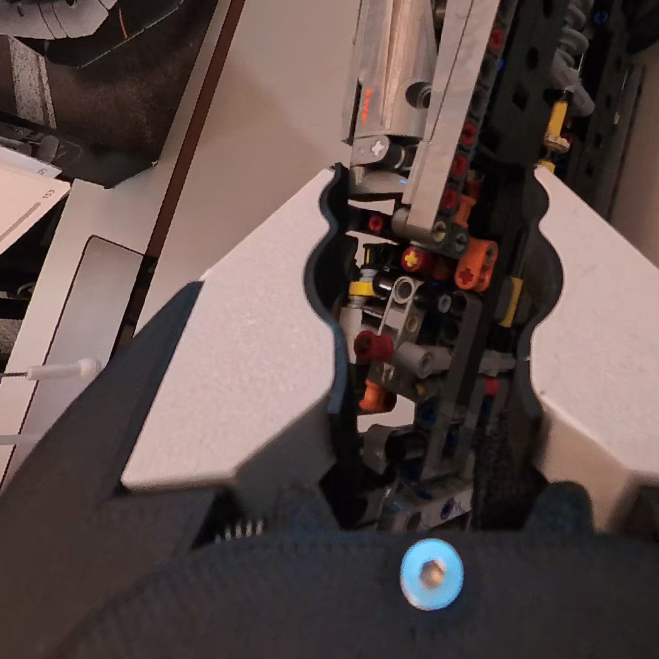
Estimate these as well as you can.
The image puts point (x=534, y=20) at a depth of 11.7 cm.
In camera coordinates, the lego car chassis located at (x=492, y=38) has a depth of 10.6 cm.
Between point (x=117, y=636) and point (x=415, y=460), the one that lies farther from the camera is point (x=415, y=460).
Of point (x=387, y=142) and point (x=597, y=330), the camera is closer to point (x=597, y=330).
The distance from the lego car chassis located at (x=492, y=38) to point (x=597, y=330) is 7.7 cm.
